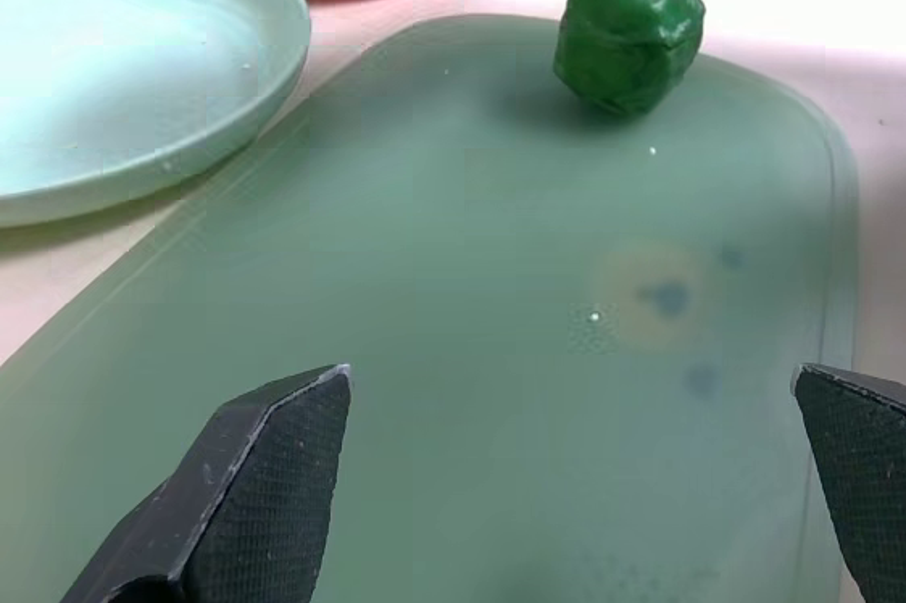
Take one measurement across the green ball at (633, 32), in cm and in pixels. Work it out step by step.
True size ≈ 5.1 cm
Edge pixels: (564, 13), (698, 50)
Size in pixels = √((698 - 564)² + (50 - 13)²) = 139 px
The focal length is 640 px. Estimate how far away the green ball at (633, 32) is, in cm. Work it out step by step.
Distance from the camera = focal length × true size / size in pixels = 640 × 5.1 / 139 = 23.5 cm
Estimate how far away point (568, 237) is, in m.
0.211
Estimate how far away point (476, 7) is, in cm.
32.1
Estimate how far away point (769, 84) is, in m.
0.284
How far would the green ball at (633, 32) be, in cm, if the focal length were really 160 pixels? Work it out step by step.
Distance from the camera = focal length × true size / size in pixels = 160 × 5.1 / 139 = 5.9 cm
